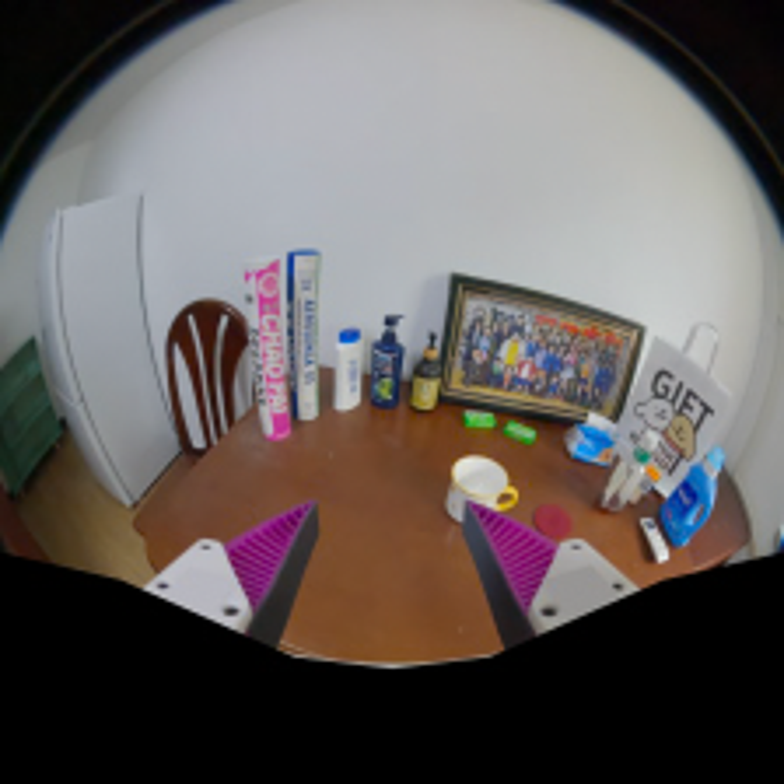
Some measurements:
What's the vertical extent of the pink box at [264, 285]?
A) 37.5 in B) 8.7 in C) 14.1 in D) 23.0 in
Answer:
C
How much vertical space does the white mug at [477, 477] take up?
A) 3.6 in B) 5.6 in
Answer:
A
